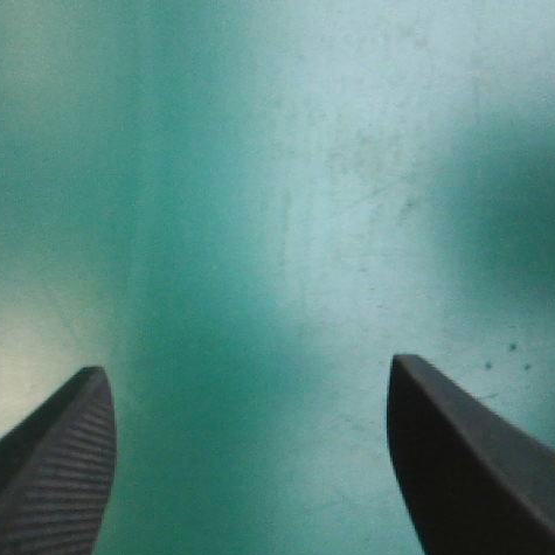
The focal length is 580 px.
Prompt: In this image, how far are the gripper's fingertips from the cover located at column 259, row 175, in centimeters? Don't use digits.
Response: seventeen centimetres

